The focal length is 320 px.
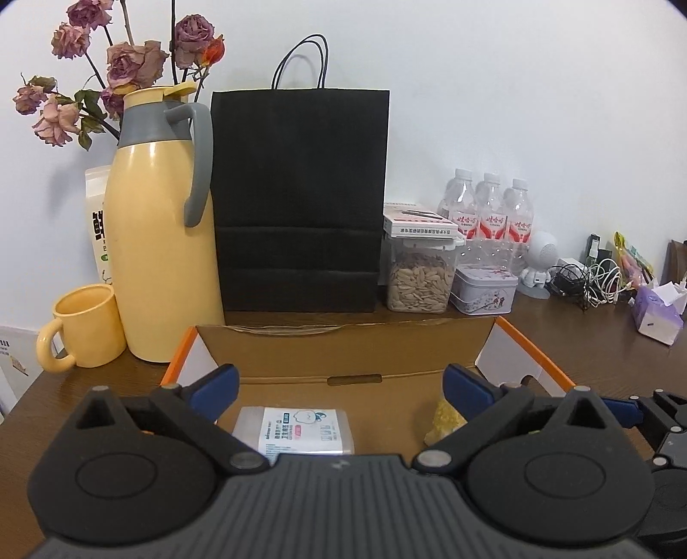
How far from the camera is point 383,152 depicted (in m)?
0.40

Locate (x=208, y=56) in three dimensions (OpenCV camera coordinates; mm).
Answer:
(-138, -240, 249)

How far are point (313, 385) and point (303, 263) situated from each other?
0.20m

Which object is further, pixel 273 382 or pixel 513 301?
pixel 513 301

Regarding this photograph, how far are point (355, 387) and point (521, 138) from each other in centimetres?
56.5

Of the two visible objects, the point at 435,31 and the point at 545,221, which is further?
the point at 545,221

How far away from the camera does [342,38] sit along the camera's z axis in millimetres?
430

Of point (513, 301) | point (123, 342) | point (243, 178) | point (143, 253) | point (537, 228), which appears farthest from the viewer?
point (537, 228)

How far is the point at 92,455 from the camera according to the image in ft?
0.15

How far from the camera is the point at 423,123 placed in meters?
0.50

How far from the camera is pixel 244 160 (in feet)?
1.34

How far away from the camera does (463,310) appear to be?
496 millimetres

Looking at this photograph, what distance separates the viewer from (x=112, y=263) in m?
0.30

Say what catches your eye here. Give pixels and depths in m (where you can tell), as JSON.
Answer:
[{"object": "seed jar", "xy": [421, 275], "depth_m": 0.468}, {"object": "yellow thermos jug", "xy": [158, 240], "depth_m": 0.290}, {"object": "tin", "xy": [485, 288], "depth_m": 0.479}, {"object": "clear wipes pack", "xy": [296, 430]}, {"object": "black paper bag", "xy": [300, 198], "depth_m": 0.432}, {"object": "tissue pack", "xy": [657, 313]}]

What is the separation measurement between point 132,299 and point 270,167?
25.1 cm

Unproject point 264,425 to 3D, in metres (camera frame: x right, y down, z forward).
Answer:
(-0.056, 0.100, 0.213)

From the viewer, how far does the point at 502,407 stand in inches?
3.14

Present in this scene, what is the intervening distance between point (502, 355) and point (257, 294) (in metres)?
0.35
